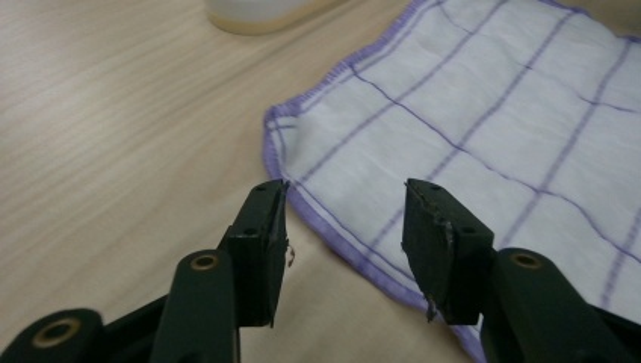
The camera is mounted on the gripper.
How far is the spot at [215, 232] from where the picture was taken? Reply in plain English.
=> The camera depth at the spot at [215, 232] is 14.3 cm.
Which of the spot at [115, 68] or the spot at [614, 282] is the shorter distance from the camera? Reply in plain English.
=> Between the spot at [115, 68] and the spot at [614, 282], the lens is nearest to the spot at [614, 282].
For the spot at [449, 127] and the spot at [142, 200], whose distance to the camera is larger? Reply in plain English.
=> When the spot at [449, 127] and the spot at [142, 200] are compared by camera distance, the farther is the spot at [449, 127].
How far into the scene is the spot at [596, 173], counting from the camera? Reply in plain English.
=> Measured from the camera, the spot at [596, 173] is 17.0 cm away.
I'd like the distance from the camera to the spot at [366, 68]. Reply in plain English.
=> The spot at [366, 68] sits 20.5 cm from the camera.
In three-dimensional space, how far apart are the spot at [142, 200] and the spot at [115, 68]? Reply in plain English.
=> The distance from the spot at [142, 200] to the spot at [115, 68] is 9.8 cm.
